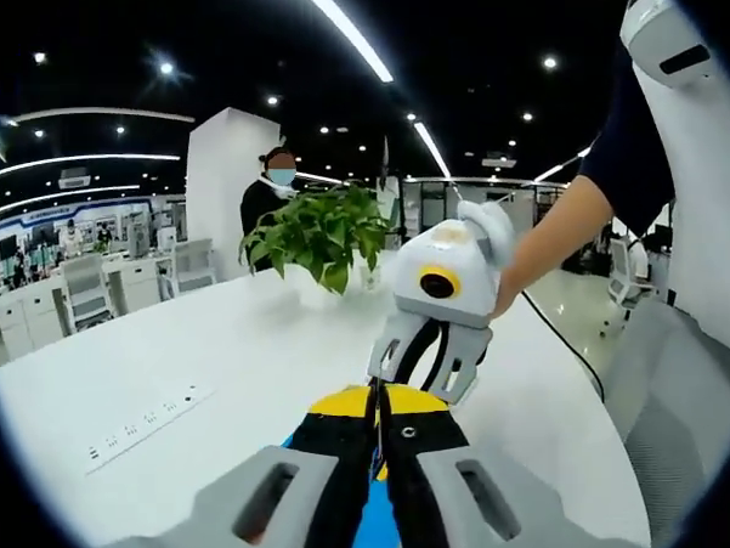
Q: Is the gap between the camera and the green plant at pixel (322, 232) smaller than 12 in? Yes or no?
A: No.
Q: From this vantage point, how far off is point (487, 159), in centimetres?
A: 486.6
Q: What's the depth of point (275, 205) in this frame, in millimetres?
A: 1437
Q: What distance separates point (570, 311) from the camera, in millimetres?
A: 2477
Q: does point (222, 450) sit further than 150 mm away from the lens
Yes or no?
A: Yes.
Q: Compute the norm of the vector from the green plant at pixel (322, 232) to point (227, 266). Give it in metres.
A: 2.733
